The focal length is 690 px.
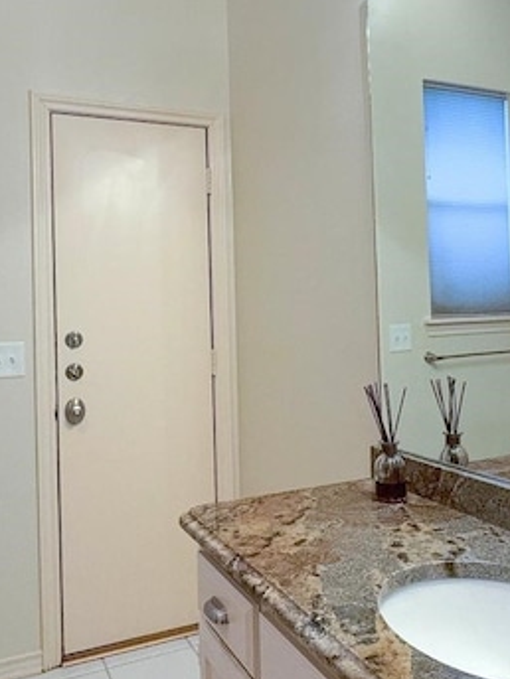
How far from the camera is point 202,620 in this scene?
1478mm

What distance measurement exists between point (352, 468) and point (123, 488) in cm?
106

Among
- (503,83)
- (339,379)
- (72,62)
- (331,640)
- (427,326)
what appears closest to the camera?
(331,640)

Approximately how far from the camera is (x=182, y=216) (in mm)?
2769

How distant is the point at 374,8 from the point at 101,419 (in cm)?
173

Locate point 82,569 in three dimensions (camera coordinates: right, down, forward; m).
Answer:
(-0.63, 0.84, 2.65)

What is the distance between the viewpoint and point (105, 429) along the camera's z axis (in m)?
2.67

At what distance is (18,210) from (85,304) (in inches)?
16.4

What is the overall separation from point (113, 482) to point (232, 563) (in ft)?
5.12

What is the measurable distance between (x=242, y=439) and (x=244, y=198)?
0.98 m

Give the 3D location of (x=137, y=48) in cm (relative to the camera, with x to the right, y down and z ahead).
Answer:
(-45, -115, 265)

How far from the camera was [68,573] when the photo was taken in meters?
2.63

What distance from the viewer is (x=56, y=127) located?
2546 millimetres

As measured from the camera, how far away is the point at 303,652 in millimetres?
1023

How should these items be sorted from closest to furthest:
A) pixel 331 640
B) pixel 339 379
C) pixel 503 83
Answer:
pixel 331 640, pixel 503 83, pixel 339 379

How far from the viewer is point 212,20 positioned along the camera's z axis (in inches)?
109

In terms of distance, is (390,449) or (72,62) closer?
(390,449)

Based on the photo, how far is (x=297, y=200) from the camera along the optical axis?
230cm

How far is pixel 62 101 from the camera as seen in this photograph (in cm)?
254

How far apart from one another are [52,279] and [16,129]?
554 millimetres

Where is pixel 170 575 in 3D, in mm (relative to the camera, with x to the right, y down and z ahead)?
(-321, 918, 2795)

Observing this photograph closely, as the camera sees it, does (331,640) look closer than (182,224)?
Yes
